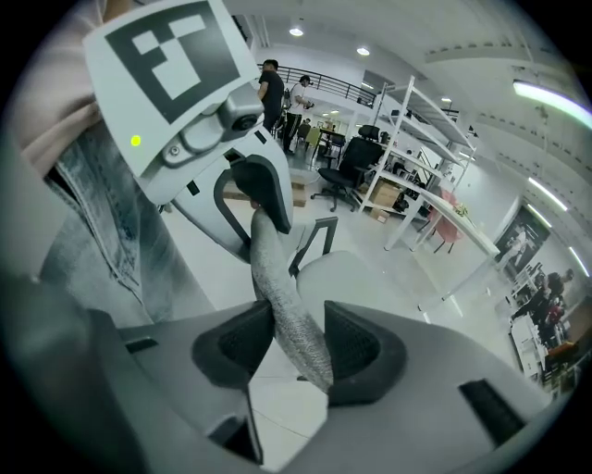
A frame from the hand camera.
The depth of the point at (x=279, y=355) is 643 mm.
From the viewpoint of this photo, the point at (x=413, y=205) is 1104 mm away.
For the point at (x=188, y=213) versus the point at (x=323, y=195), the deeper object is the point at (x=323, y=195).
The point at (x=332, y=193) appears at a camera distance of 2061 mm.
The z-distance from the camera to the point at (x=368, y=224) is 1812 mm.
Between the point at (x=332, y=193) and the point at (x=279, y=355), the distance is 2022 mm.
